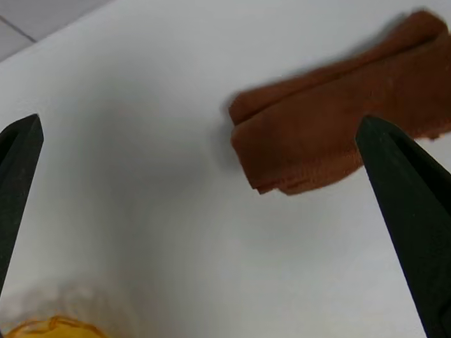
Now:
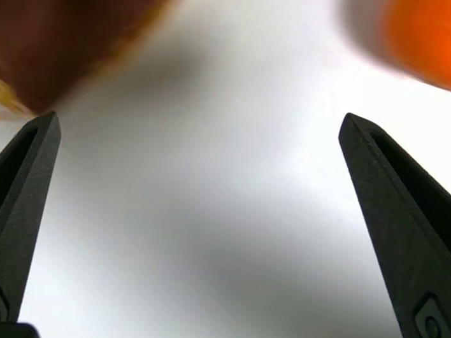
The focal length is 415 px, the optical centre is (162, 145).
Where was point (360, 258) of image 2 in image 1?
out of view
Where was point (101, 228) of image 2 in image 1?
out of view
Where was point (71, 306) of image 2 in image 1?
out of view
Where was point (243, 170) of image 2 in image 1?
out of view
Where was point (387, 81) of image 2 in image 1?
out of view
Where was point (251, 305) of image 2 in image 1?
out of view
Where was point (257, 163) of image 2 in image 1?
out of view
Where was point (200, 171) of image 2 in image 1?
out of view
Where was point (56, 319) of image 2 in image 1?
out of view
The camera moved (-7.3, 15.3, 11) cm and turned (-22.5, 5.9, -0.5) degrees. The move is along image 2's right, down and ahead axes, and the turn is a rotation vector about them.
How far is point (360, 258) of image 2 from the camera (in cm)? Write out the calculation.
Same point in image 1: out of view, so can't triangulate
Depth by eye ≈ 27.1 cm
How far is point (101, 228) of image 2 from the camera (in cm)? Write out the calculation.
Same point in image 1: out of view, so can't triangulate
Depth by eye ≈ 30.2 cm
